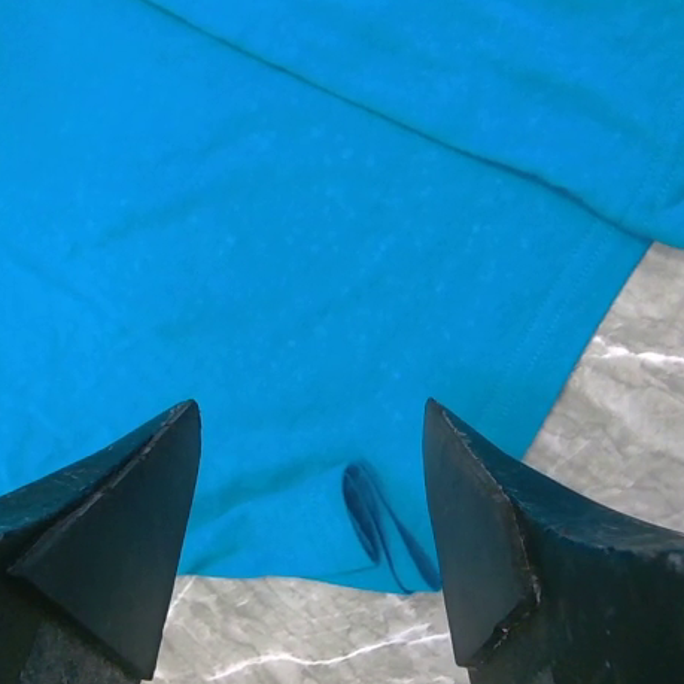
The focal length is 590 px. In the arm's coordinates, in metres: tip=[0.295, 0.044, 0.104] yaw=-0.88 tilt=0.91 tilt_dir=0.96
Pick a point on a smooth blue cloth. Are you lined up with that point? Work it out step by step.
Smooth blue cloth: at (309, 213)
Going straight down, the gripper lands at: (392, 388)
Gap right in the picture ≈ -0.035 m
Gap up in the picture ≈ 0.072 m
Picture right, in the arm's axes = (cos(yaw), sin(yaw)) = (cos(-0.88), sin(-0.88)) = (0.637, -0.771)
Picture up, in the arm's axes = (-sin(yaw), cos(yaw)) = (0.771, 0.637)
Move = gap right × picture right + gap up × picture up = -0.035 × (0.637, -0.771) + 0.072 × (0.771, 0.637) = (0.033, 0.073) m
New position = tip + move = (0.295, 0.044) + (0.033, 0.073) = (0.328, 0.117) m
Length of the move = √(0.033² + 0.073²) = 0.080 m
Lined up (within 0.02 m)? 0.080 ≥ 0.02, so no
